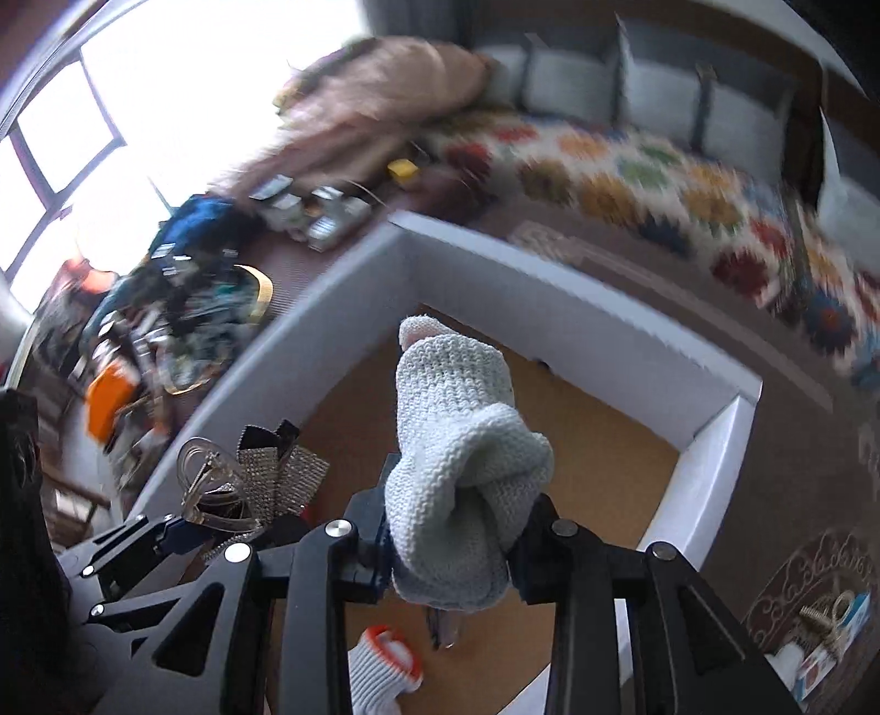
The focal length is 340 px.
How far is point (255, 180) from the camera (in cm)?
60.7
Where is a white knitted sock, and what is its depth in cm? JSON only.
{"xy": [383, 666], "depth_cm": 15.5}
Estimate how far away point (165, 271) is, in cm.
44.3
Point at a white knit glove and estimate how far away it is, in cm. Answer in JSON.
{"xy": [462, 487], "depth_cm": 8.1}
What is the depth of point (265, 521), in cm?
12.6
